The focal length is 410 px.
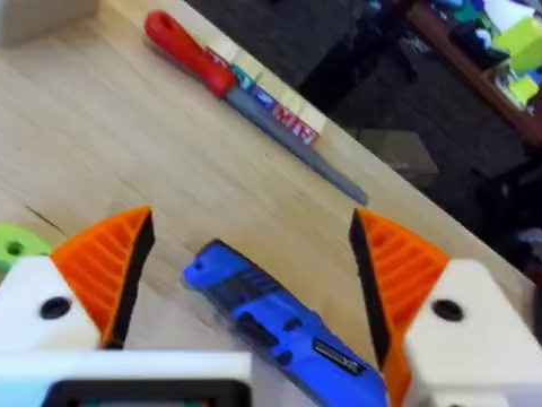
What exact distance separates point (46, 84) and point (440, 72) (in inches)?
126.15

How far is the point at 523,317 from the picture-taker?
0.557 meters

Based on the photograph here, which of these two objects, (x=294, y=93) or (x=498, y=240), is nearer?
(x=294, y=93)

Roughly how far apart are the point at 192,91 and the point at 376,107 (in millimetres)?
2123

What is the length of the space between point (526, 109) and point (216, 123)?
3.787 ft

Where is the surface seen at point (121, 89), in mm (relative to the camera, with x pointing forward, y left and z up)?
(379, 141, 107)

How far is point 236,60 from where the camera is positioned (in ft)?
1.442

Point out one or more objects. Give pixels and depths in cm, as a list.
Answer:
- thick blue screwdriver [271,319]: 31.7 cm
- slim red-handled screwdriver [228,78]: 42.8 cm

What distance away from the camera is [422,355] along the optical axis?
10.7 centimetres

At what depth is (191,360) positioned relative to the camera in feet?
0.304

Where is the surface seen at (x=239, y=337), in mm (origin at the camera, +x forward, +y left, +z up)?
(334, 25, -108)

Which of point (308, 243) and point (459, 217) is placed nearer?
point (308, 243)

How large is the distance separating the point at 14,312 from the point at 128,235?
0.051 m

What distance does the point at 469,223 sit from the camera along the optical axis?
233.6cm

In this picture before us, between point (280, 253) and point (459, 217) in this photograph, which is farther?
point (459, 217)

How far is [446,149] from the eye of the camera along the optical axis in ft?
8.495

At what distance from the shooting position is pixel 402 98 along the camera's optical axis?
2.596m

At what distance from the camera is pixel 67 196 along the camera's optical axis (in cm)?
30.8
